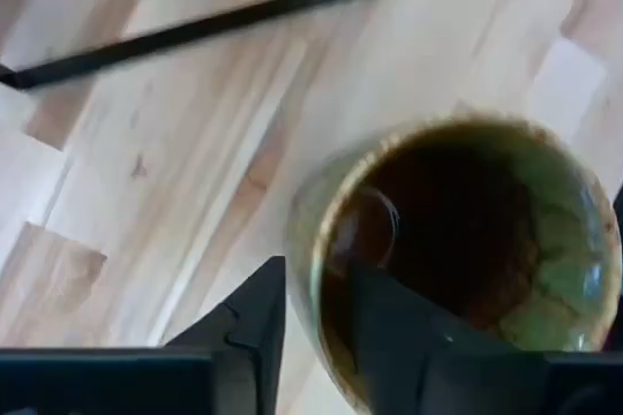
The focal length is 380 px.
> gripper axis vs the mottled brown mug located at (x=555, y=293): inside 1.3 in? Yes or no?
no
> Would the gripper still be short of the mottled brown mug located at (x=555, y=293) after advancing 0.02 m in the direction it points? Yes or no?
no
